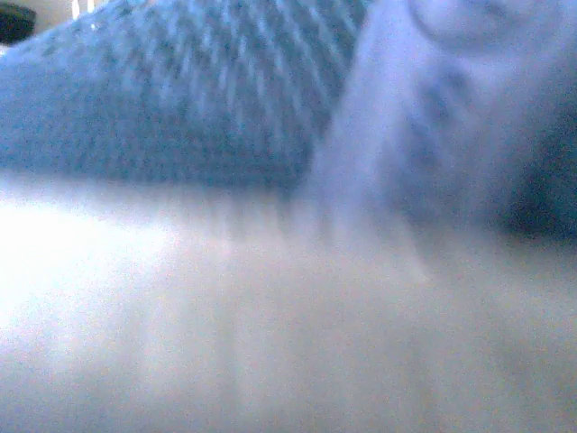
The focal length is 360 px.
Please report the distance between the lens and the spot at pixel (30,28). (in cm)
237.0 cm
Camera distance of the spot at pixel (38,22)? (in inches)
94.1 in
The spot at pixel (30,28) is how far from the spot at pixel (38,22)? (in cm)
7.0 cm
